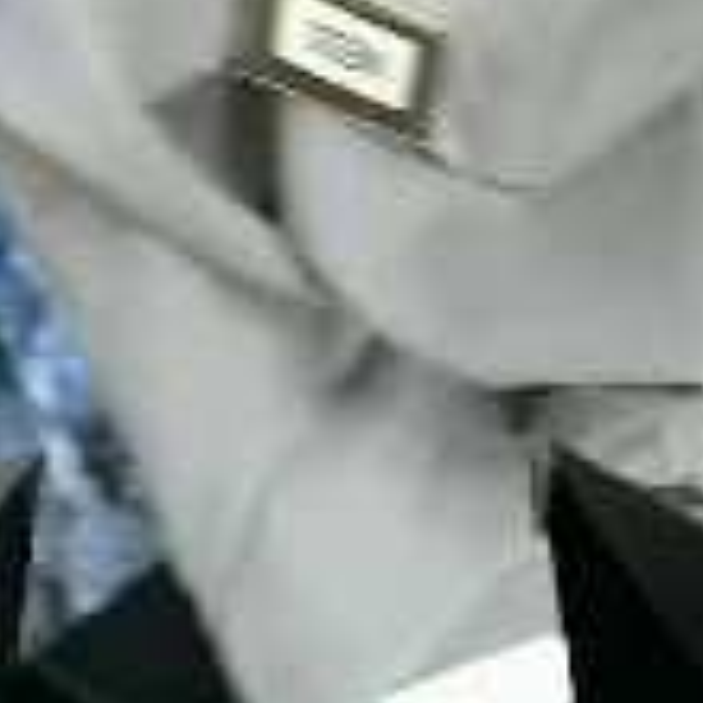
Please report the distance between the lens and point <220, 169>.
303 mm
Not the pixel distance, the real one: how far is point <220, 169> from point <99, 335>?
44 mm
Depth of point <220, 642> from the viewer?
334 mm
In this image, is point <137, 642> over 200 mm away from the camera?
yes
Estimate the distance from the camera to point <35, 182>.
308 mm
So how far away from us is point <680, 412> in this picture?
326 mm
